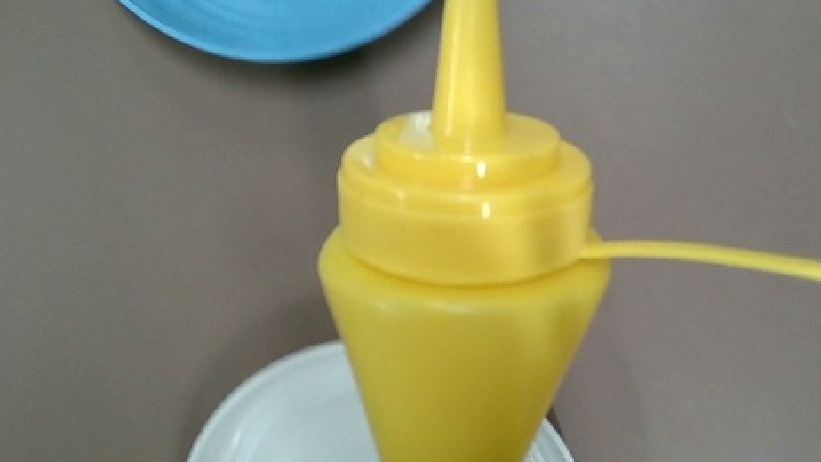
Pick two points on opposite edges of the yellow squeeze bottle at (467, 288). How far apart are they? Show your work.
Actual size ≈ 3.6 cm
Opposite edges: (335, 325), (580, 257)
Apparent size = sqrt((580 - 335)^2 + (325 - 257)^2) = 254 px
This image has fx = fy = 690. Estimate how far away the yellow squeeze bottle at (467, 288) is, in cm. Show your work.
Distance from the camera = focal length * actual size / apparent size = 690 * 3.6 / 254 = 9.8 cm
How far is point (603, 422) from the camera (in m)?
0.34
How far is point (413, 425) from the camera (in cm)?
9.6
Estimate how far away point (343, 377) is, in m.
0.33
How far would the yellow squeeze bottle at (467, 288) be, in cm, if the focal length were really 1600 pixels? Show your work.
Distance from the camera = focal length * actual size / apparent size = 1600 * 3.6 / 254 = 22.7 cm
